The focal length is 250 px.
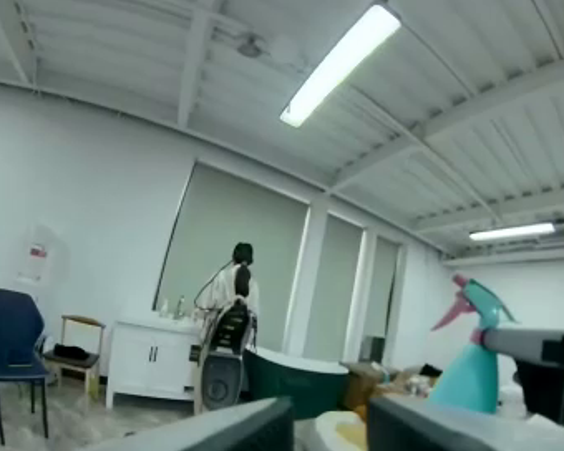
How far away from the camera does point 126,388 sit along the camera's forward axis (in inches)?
62.53

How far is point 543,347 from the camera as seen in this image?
0.358 feet

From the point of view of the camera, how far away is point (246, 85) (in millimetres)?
2156

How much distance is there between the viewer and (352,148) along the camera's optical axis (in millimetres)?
2618

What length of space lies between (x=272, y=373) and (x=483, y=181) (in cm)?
304.7

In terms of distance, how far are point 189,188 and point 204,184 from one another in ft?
0.561

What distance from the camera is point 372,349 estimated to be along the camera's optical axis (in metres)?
3.225

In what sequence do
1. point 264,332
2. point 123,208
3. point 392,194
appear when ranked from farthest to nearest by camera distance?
point 392,194 → point 264,332 → point 123,208

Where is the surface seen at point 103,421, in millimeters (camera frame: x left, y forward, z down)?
(1330, 1269, 1296)

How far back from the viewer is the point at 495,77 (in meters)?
1.315

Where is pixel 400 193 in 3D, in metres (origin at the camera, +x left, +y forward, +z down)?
(-1.548, 3.117, -0.470)

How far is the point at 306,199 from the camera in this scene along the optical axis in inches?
129.08

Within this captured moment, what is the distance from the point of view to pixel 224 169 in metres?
2.944

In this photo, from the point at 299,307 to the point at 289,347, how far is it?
0.485 meters

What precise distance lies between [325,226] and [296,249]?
0.547 m

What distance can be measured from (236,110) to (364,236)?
236.5 centimetres

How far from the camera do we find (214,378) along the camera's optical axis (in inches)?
63.11

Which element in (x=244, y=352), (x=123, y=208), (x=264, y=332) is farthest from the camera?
(x=264, y=332)

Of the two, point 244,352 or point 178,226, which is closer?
point 244,352

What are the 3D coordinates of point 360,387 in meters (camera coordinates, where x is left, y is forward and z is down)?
(-0.781, 2.121, 1.643)

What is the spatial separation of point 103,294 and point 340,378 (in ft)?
8.267

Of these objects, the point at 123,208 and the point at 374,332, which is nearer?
the point at 123,208

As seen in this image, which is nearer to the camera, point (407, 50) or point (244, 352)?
point (407, 50)
